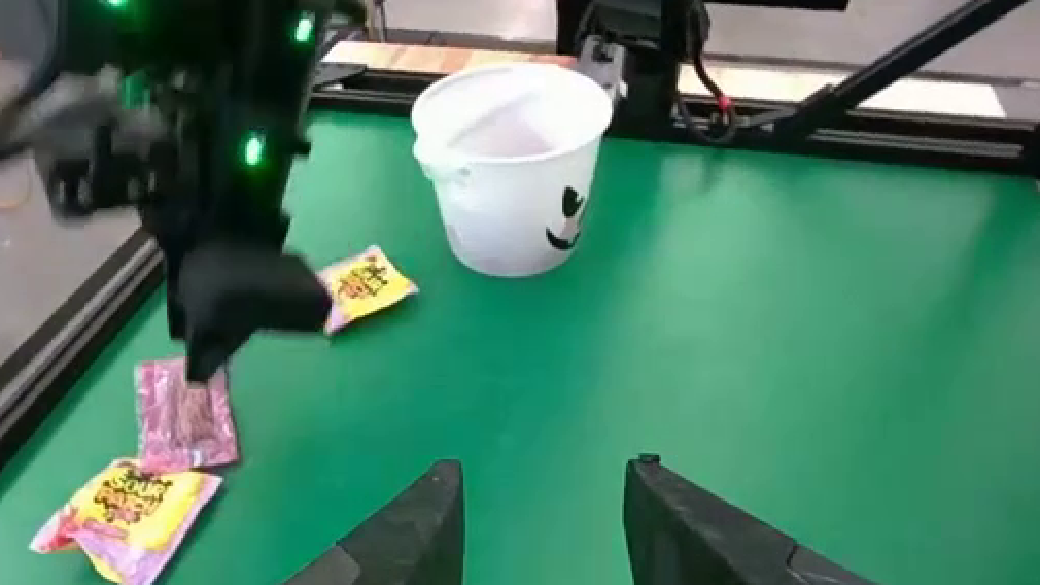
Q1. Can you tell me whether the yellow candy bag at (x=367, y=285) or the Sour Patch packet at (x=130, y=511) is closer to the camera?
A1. The Sour Patch packet

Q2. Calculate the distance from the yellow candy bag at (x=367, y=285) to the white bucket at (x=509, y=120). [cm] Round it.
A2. 18 centimeters

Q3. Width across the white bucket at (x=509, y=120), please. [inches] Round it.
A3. 5 inches

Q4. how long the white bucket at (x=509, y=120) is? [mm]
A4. 171 millimeters

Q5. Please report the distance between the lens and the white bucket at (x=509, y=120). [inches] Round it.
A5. 22 inches

